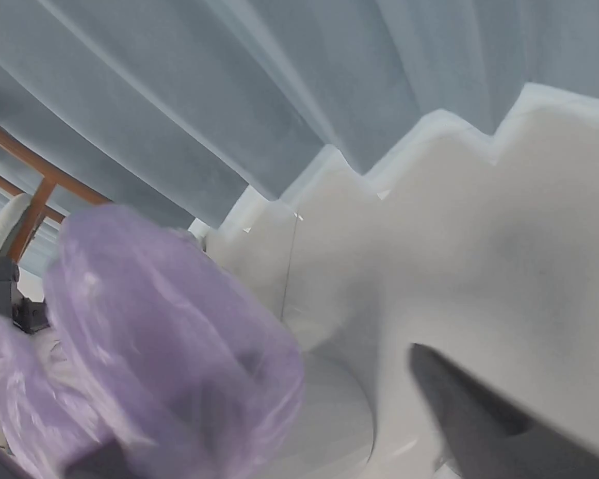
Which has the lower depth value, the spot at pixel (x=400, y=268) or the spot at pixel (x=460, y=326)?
the spot at pixel (x=460, y=326)
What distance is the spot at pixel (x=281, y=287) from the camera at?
~18.0 inches
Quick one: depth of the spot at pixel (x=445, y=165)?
~13.3 inches
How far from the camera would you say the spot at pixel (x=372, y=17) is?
~10.1 inches
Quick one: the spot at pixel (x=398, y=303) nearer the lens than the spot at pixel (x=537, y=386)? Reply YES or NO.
NO
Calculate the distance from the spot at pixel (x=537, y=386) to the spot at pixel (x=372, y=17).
~17.7 inches
